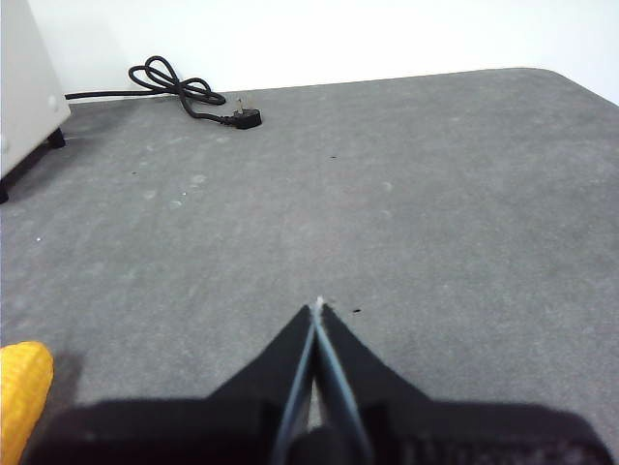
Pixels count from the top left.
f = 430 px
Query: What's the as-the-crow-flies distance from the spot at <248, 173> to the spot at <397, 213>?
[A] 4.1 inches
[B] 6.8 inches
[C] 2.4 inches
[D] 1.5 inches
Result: B
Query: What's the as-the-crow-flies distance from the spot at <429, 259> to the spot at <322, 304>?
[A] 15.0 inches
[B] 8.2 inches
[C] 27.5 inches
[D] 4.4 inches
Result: B
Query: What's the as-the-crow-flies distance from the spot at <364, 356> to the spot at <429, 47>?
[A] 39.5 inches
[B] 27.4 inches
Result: B
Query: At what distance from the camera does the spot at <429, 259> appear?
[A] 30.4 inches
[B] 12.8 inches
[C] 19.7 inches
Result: B
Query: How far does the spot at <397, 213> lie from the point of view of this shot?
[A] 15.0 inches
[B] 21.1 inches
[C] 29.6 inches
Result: A
